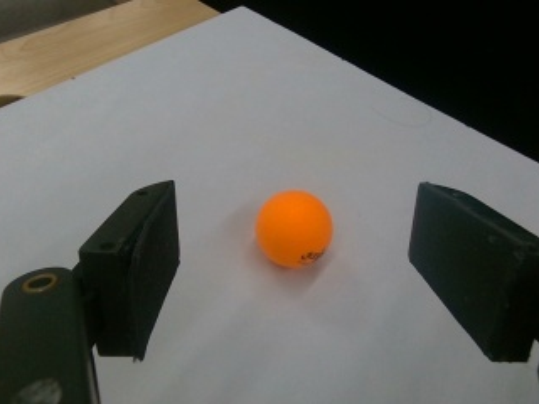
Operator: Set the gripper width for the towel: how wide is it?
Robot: I can't tell, because I don't see any towel.
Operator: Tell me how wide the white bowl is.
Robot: I can't spot any white bowl.
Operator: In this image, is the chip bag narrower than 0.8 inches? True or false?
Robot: I can't tell, because I don't see any chip bag.
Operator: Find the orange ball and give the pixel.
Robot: [293, 229]
